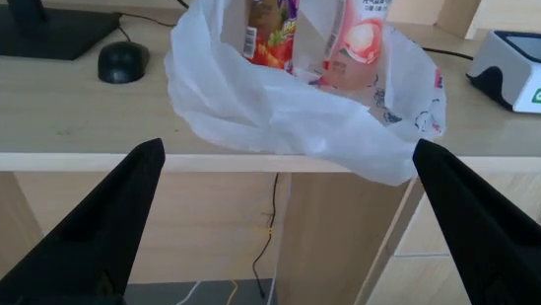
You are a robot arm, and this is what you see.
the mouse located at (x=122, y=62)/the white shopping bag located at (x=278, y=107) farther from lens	mouse
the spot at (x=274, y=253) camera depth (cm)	107.0
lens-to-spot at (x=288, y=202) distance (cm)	91.1
